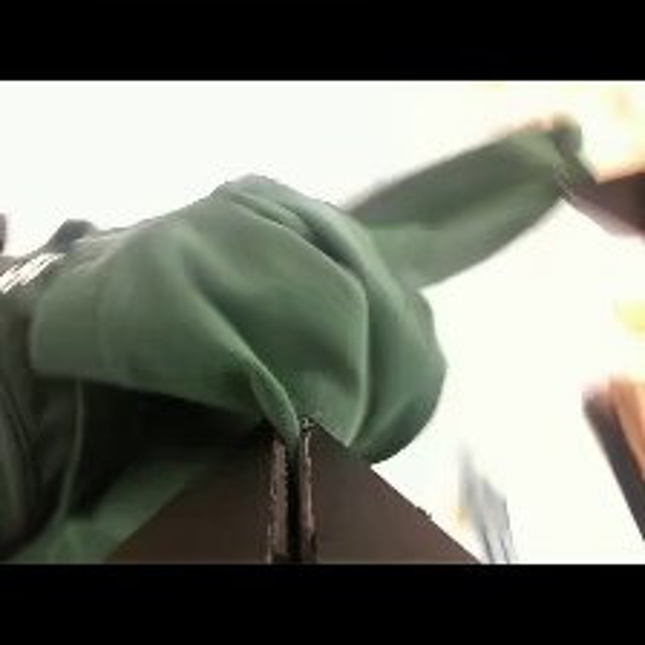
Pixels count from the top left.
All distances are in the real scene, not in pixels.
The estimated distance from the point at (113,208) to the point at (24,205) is 73 mm.
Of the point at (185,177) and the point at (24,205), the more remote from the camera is the point at (185,177).
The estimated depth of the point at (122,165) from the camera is 567 mm.
